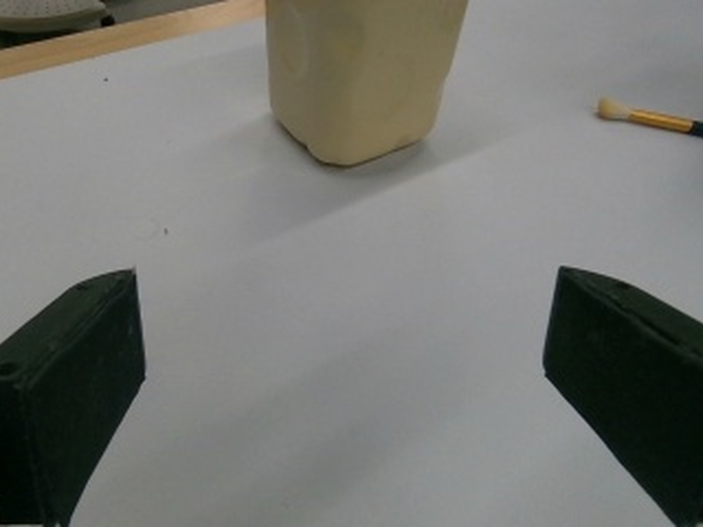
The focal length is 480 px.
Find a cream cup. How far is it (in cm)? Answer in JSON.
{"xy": [367, 75], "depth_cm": 22.1}
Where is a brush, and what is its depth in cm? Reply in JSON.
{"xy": [653, 115], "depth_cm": 29.9}
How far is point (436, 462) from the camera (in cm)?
16.6
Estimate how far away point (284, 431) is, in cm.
17.3
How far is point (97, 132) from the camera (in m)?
0.29
